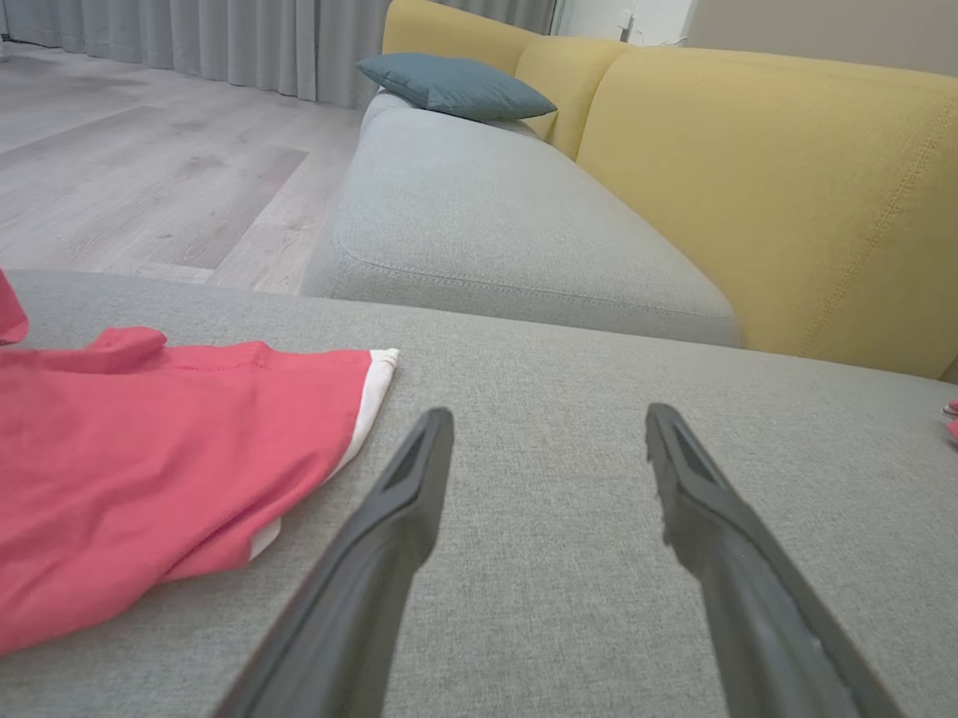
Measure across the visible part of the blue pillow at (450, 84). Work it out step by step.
True span: about 64.9 cm
Endpoints: (358, 63), (555, 109)
Apparent span = sqrt((555 - 358)^2 + (109 - 63)^2) = 202 px
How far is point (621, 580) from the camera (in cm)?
19.7
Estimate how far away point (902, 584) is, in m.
0.233
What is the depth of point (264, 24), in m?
2.790
